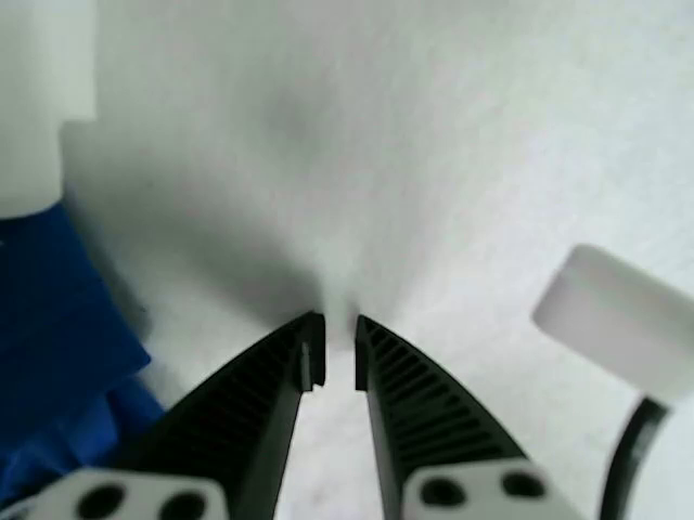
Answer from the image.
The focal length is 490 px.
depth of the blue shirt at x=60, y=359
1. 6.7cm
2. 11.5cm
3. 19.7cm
2

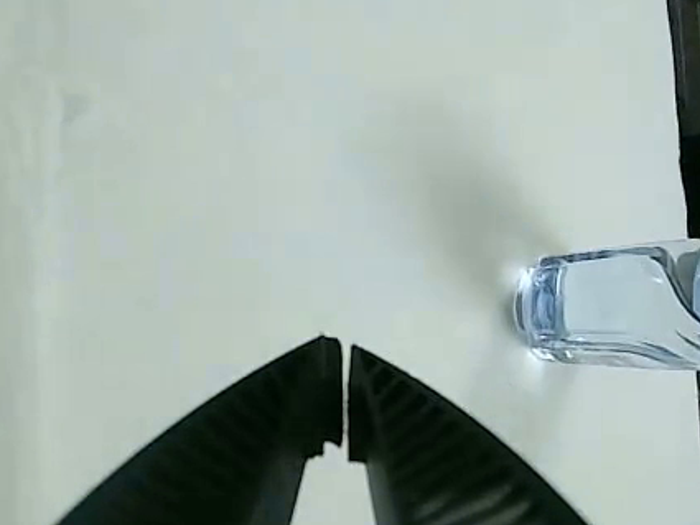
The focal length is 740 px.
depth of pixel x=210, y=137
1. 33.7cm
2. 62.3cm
1

